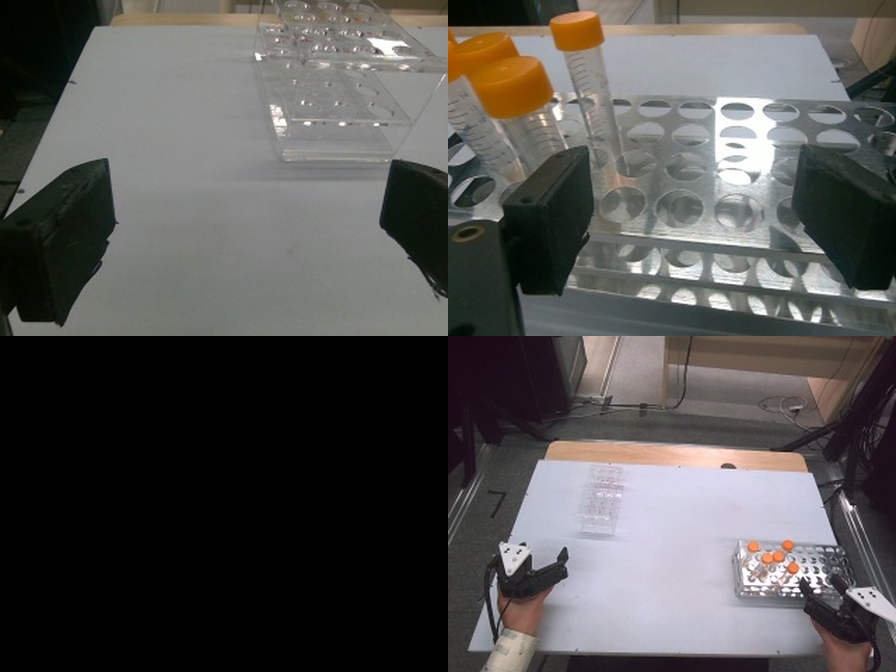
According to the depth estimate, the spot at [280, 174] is 7.8 inches from the camera.
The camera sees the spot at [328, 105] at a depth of 7.4 inches.
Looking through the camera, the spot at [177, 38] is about 13.3 inches away.
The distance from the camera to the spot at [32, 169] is 7.4 inches.
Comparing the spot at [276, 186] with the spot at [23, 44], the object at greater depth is the spot at [23, 44].
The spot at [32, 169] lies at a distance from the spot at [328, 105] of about 7.5 inches.
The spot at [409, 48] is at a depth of 6.8 inches.
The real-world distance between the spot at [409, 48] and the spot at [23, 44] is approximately 53.1 inches.
